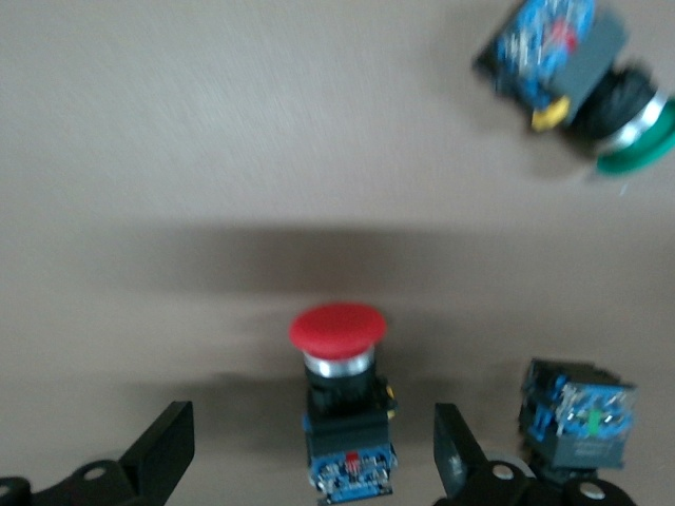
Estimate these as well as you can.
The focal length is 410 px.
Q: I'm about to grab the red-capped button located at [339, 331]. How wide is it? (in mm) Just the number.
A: 38
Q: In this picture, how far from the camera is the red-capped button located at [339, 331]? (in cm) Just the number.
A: 16
